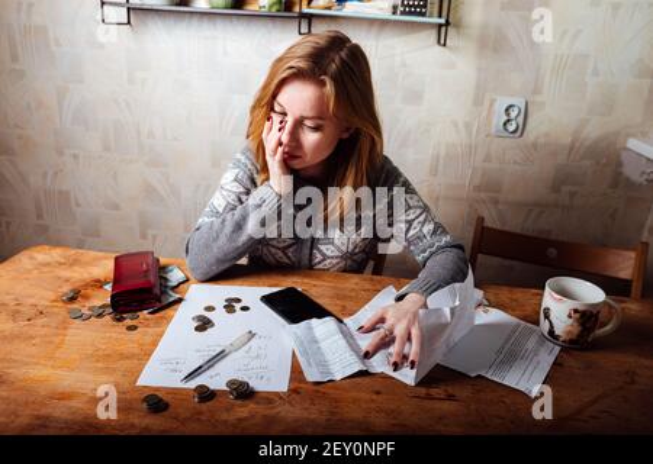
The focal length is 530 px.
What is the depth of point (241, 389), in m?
0.820
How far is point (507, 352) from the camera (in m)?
0.968
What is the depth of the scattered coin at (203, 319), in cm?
100.2
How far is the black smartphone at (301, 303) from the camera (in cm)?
107.4
